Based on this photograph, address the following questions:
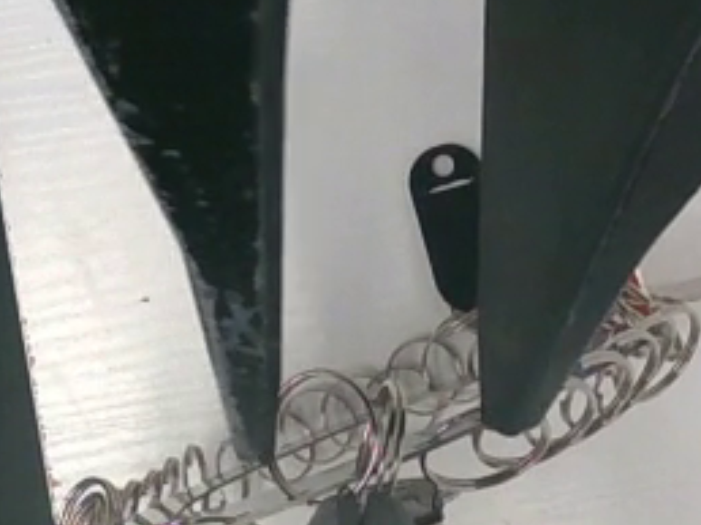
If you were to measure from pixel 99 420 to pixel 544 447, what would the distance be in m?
0.130

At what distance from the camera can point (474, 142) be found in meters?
0.307

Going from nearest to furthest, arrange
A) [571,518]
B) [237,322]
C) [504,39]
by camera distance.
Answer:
[237,322], [504,39], [571,518]

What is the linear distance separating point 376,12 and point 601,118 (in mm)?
200

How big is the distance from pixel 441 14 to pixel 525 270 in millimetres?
181

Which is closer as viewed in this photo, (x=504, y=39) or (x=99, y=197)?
(x=504, y=39)

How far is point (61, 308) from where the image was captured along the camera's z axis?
31.3 centimetres

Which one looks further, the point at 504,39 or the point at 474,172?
the point at 474,172

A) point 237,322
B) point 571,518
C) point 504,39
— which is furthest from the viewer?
point 571,518

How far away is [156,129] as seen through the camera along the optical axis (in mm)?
99

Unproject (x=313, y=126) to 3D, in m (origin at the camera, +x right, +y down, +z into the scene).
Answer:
(-0.010, -0.038, 0.310)

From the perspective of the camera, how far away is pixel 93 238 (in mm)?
313

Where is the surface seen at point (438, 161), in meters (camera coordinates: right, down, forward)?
(0.025, -0.028, 0.307)

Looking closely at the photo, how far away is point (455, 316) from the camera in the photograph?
30.4cm

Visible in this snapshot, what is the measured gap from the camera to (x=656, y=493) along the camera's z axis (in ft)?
0.983

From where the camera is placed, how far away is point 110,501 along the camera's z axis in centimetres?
30.9

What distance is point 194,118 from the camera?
9.8 centimetres

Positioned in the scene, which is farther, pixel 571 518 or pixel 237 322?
pixel 571 518

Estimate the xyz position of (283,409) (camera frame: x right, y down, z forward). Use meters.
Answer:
(-0.019, 0.043, 0.307)

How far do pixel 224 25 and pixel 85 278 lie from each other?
0.235 meters

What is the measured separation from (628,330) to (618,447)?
38mm

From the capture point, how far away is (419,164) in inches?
12.08

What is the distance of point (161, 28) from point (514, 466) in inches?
9.15
